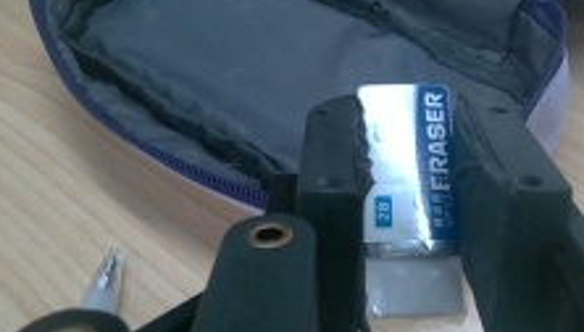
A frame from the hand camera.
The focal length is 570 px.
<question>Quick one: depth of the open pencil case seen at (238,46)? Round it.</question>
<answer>Approximately 25 centimeters.</answer>
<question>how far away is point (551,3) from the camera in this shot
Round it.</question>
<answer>Approximately 20 centimeters.</answer>
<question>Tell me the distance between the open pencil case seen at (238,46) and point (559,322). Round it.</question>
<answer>Approximately 21 centimeters.</answer>
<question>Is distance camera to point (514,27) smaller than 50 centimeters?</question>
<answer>Yes.</answer>
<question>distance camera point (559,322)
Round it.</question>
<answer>Approximately 7 centimeters.</answer>
